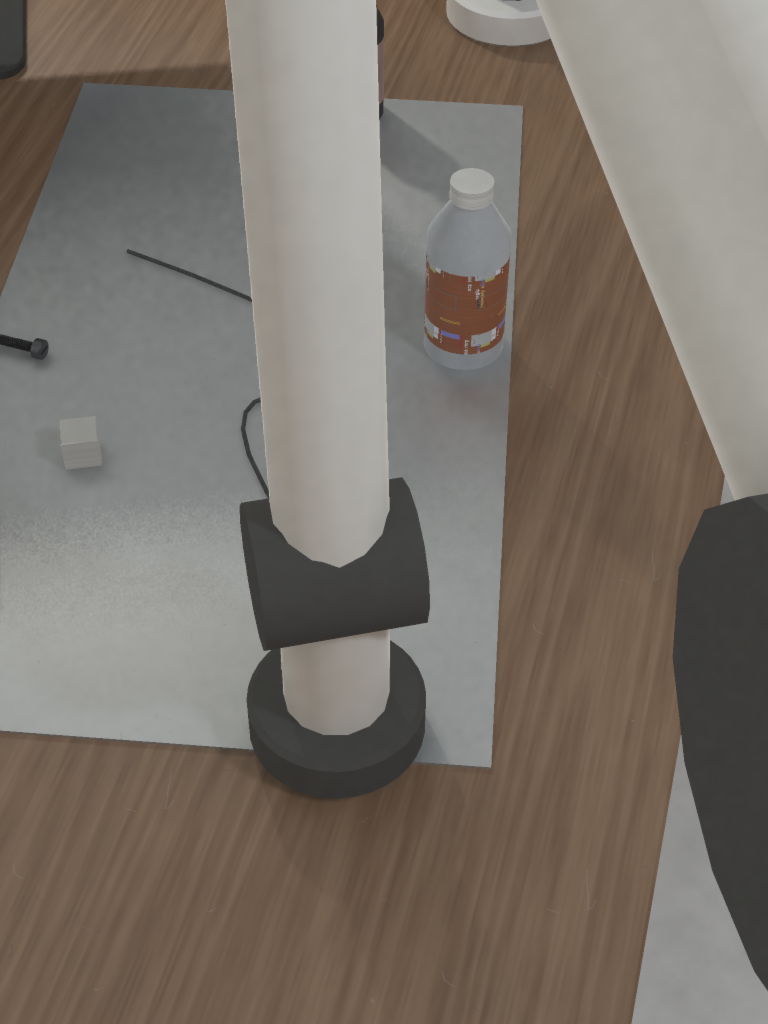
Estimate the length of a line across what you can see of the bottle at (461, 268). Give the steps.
Physical size ≈ 5.7 cm
Edge pixels: (426, 266), (508, 271)
Apparent size = sqrt((508 - 426)^2 + (271 - 266)^2) = 82 px
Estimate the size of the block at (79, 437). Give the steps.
Physical size ≈ 3.4 cm
Edge pixels: (77, 418), (83, 467)
Apparent size = sqrt((83 - 77)^2 + (467 - 418)^2) = 49 px
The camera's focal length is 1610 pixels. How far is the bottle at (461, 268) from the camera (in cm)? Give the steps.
Distance = focal length * physical size / apparent size = 1610 * 5.7 / 82 = 111.9 cm
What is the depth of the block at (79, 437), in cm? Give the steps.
Distance = focal length * physical size / apparent size = 1610 * 3.4 / 49 = 111.7 cm
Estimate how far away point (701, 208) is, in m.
0.250
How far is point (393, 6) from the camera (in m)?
1.532
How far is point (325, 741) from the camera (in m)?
0.910
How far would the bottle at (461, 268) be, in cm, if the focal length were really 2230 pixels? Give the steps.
Distance = focal length * physical size / apparent size = 2230 * 5.7 / 82 = 155.0 cm
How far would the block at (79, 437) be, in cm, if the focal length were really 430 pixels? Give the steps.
Distance = focal length * physical size / apparent size = 430 * 3.4 / 49 = 29.8 cm
